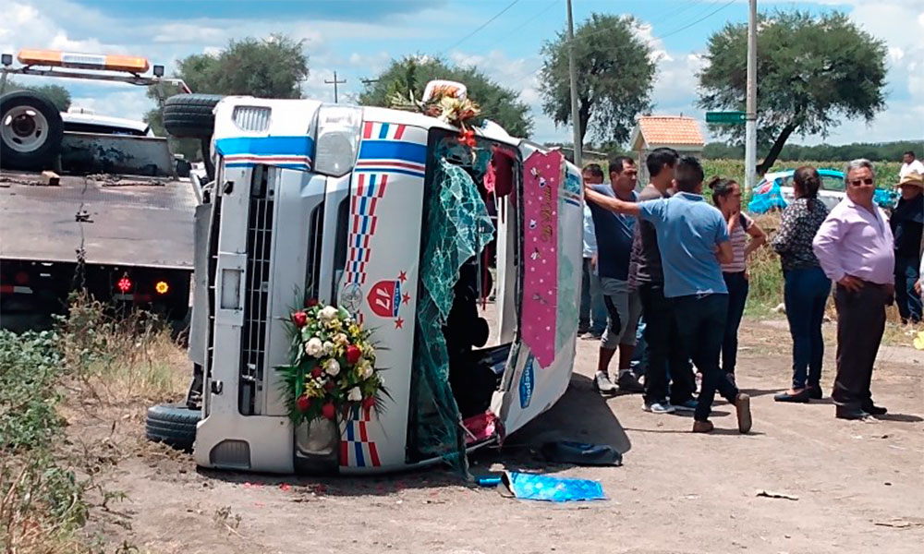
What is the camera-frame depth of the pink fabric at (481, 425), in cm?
766.4
